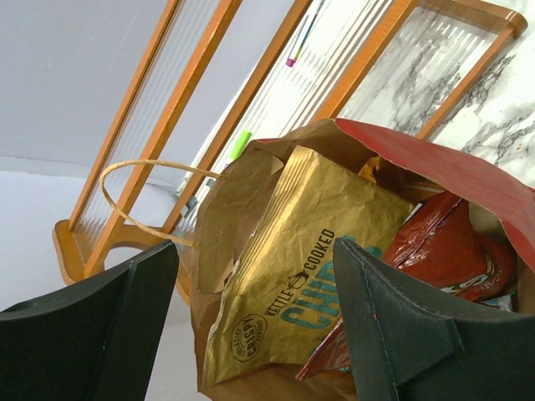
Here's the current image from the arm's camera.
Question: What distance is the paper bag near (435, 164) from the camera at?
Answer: 8.4 inches

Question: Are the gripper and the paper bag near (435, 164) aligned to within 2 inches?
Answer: No

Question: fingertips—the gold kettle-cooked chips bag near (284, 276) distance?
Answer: 5.5 inches

